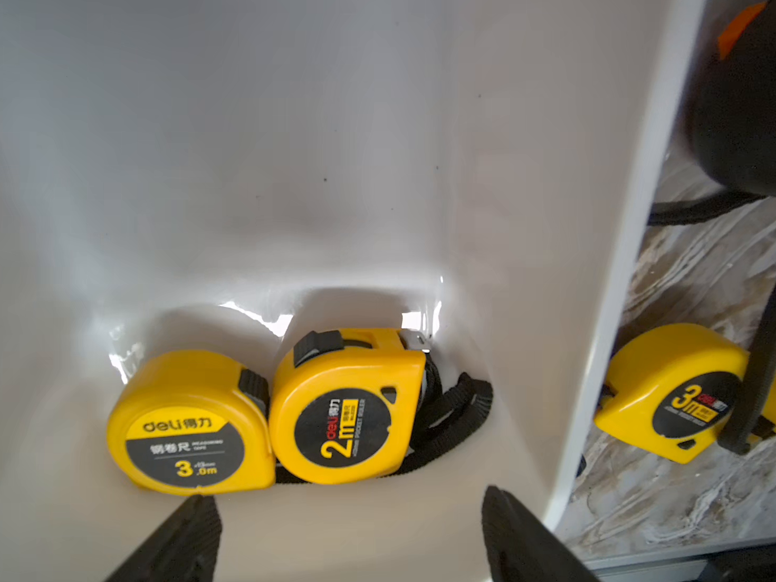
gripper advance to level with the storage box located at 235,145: 6.0 cm.
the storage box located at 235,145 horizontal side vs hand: Left.
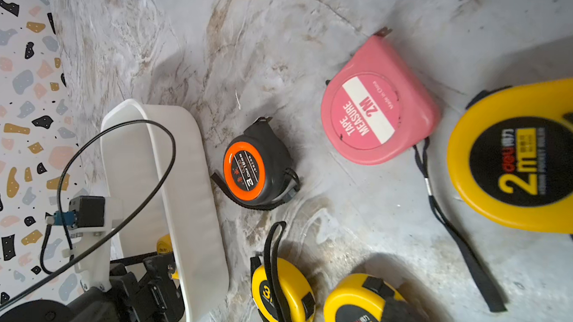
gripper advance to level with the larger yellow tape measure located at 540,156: 4.0 cm.
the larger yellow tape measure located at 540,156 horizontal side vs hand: Right.
